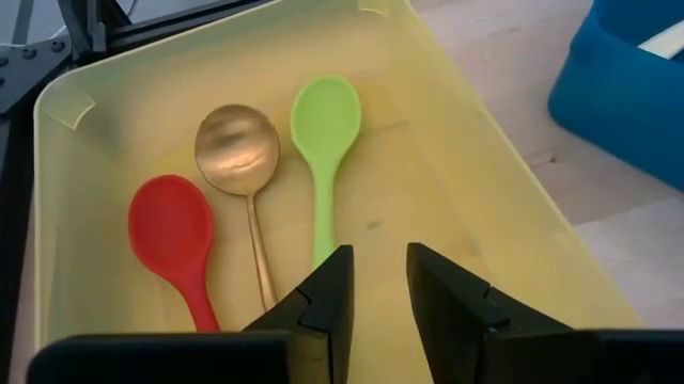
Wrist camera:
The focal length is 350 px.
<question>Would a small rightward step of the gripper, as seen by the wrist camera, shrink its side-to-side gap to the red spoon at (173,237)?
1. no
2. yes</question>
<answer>1</answer>
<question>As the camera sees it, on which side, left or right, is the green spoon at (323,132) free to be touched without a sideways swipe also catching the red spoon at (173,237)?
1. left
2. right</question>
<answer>2</answer>
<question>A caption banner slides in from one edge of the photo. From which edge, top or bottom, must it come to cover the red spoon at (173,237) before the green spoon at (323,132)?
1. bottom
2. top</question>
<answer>1</answer>
